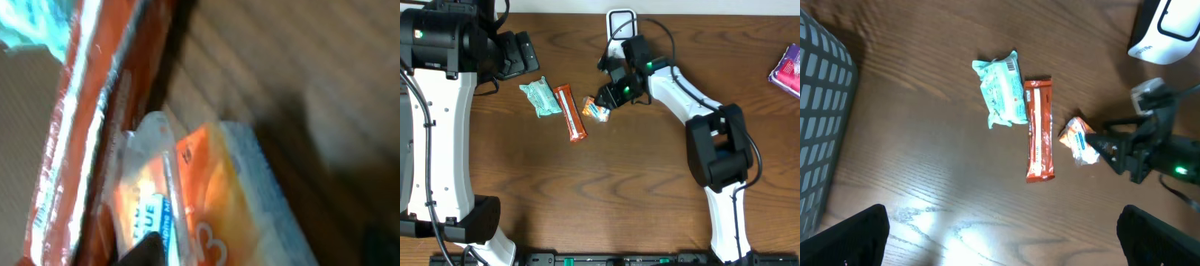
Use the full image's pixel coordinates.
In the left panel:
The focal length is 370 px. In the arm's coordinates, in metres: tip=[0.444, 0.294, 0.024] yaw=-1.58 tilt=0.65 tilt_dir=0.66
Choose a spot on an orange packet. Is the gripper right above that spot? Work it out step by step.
Orange packet: at (224, 228)
Going straight down, the gripper lands at: (253, 258)
Error right in the image ≈ -0.009 m
Error up in the image ≈ 0.007 m
Image right, in the arm's axes = (cos(yaw), sin(yaw)) = (cos(-1.58), sin(-1.58)) = (-0.009, -1.000)
Image up, in the arm's axes = (-sin(yaw), cos(yaw)) = (1.000, -0.009)
Move = error right · image right + error up · image up = -0.009 · (-0.009, -1.000) + 0.007 · (1.000, -0.009) = (0.007, 0.009) m
Goal = tip + move = (0.444, 0.294) + (0.007, 0.009) = (0.451, 0.303) m
Length of the move = √(0.007² + 0.009²) = 0.011 m
Lined up (within 0.02 m)? 0.011 < 0.02, so yes
